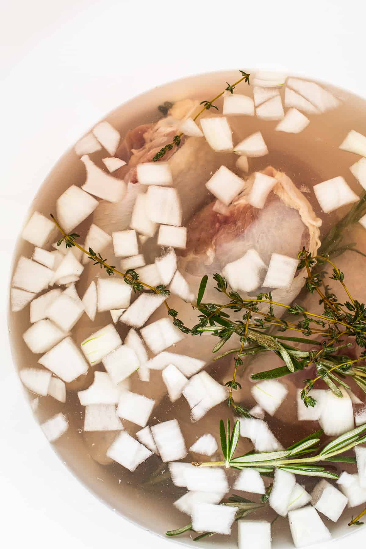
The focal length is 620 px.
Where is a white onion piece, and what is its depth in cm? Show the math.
Position in the image: (314, 94)
Edges: (288, 79), (337, 106)
Apparent size = √((337 − 288)² + (106 − 79)²) = 56 px
True size ≈ 3.0 cm
Depth = focal length × true size ÷ apparent size = 620 × 3.0 ÷ 56 = 33.2 cm
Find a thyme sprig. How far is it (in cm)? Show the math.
Position in the image: (205, 107)
Edges: (152, 160), (247, 72)
Apparent size = √((247 − 152)² + (160 − 72)²) = 129 px
True size ≈ 6.5 cm
Depth = focal length × true size ÷ apparent size = 620 × 6.5 ÷ 129 = 31.2 cm
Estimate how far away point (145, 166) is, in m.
0.312
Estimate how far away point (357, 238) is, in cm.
30.6
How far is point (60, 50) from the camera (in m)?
0.348
